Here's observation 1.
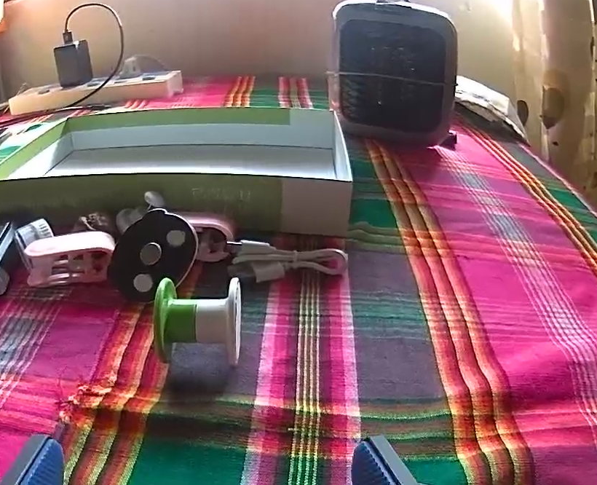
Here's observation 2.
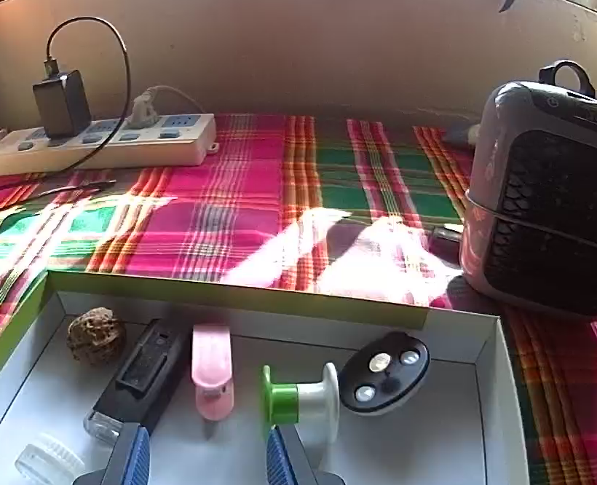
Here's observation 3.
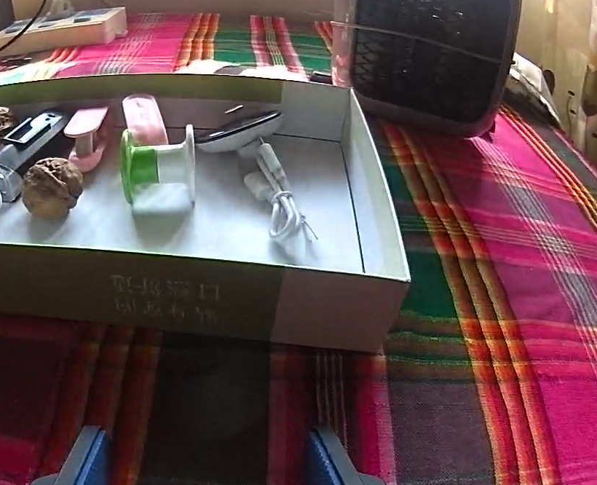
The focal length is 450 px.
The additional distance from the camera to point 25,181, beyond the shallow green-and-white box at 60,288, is 0.04 m.
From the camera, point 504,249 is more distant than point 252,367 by 0.07 m.
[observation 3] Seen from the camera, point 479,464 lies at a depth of 0.12 m.
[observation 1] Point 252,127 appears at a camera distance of 0.37 m.
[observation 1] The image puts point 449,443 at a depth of 0.14 m.
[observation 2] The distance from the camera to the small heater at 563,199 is 0.21 m.
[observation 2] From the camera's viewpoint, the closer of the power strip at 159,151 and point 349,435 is point 349,435.
